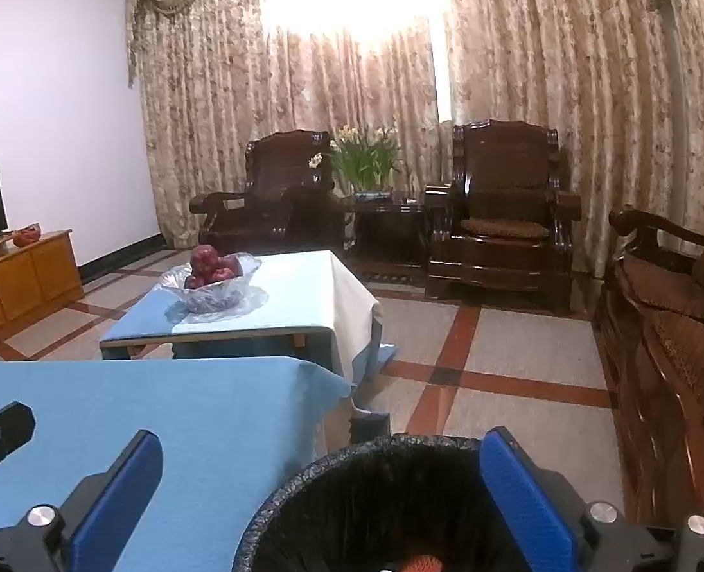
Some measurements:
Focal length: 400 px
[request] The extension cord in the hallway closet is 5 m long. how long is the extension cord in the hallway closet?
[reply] The extension cord is 5 m long.
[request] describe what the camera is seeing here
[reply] A living room with dark carved wooden seating, patterned curtains, cloth-covered tables with a bowl of red fruit, and a black-lined bin between the gripper jaws.
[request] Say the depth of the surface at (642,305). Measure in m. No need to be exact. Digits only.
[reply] 1.08
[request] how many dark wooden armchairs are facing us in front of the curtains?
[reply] Two
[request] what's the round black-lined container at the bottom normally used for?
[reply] Holding trash
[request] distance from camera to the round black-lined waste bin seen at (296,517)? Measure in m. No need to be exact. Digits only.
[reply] 0.36
